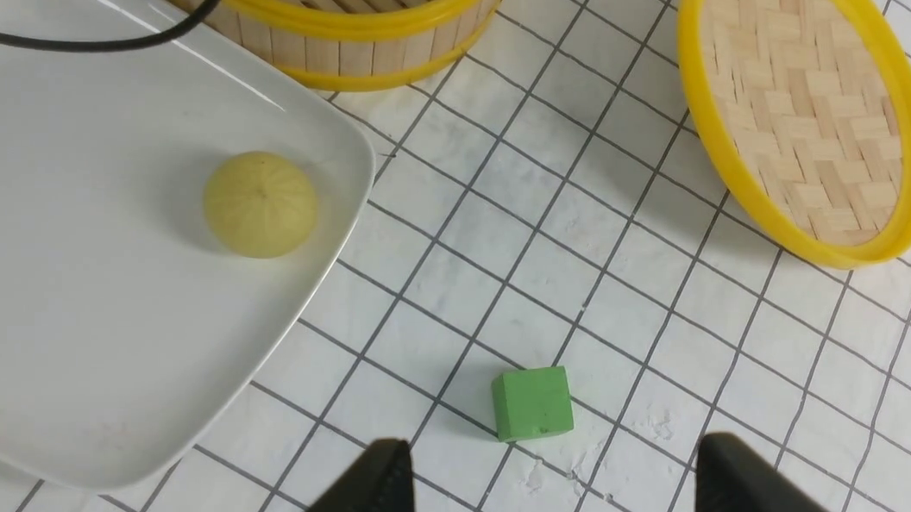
width of the green cube at (x=533, y=402)	4.2 centimetres
